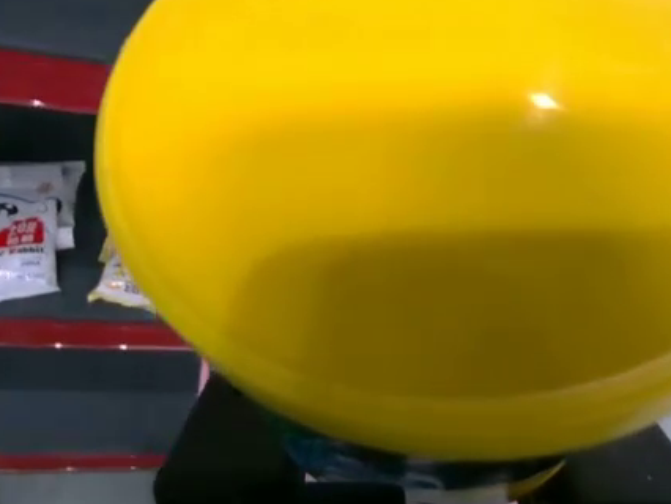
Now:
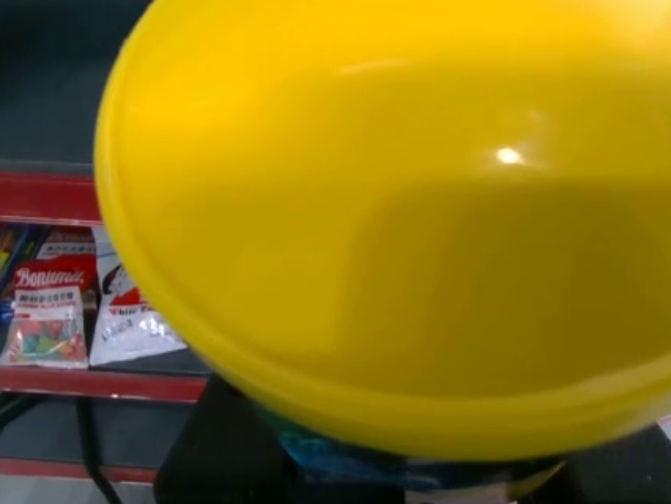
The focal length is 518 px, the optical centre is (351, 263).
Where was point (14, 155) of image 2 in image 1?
out of view
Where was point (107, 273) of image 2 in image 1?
out of view
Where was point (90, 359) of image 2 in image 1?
out of view
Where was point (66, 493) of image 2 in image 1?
out of view
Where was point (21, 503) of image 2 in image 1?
out of view
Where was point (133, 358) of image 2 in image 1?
out of view
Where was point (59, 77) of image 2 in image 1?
out of view
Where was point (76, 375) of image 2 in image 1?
out of view
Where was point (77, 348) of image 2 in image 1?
out of view
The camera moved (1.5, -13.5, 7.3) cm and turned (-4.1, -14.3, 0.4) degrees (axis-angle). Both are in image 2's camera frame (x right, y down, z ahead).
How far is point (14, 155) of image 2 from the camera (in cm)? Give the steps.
In image 1: out of view, so can't triangulate
Depth ~ 38.7 cm
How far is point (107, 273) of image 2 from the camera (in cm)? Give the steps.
In image 1: out of view, so can't triangulate
Depth ~ 76.2 cm
